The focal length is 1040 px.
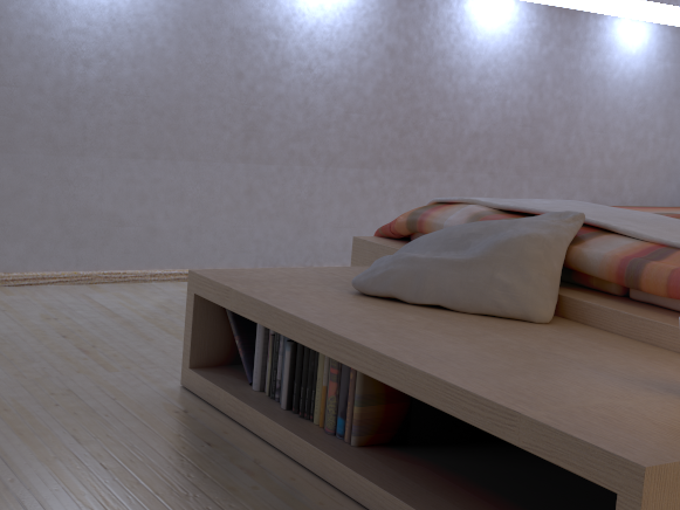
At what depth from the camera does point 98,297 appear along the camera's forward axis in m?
3.70

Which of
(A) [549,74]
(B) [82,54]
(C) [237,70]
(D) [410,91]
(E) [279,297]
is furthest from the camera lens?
(A) [549,74]

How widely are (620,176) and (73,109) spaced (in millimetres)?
2940

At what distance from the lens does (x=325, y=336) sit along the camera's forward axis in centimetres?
211

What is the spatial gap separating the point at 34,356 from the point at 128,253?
1.17 m

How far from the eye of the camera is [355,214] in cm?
455

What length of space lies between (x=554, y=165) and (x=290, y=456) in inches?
128

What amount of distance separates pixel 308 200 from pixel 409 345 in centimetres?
243

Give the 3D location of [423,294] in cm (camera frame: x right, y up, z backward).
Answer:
(19, -9, -242)

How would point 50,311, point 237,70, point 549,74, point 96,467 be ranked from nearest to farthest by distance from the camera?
point 96,467
point 50,311
point 237,70
point 549,74

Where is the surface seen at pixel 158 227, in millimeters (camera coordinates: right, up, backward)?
(-710, 108, -4058)

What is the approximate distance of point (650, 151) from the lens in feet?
18.1

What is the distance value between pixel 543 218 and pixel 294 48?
1943mm

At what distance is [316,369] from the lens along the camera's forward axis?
2.30m

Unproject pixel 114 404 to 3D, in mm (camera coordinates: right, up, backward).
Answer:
(-542, -357, -2507)

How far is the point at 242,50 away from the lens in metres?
4.12

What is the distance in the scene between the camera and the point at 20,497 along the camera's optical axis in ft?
6.28

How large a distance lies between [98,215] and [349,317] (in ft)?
6.35

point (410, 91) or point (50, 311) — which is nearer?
point (50, 311)

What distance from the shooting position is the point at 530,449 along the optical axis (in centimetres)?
162

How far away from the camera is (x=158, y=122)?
3981 mm

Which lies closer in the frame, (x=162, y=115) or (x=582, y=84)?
(x=162, y=115)

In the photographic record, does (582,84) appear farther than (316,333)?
Yes
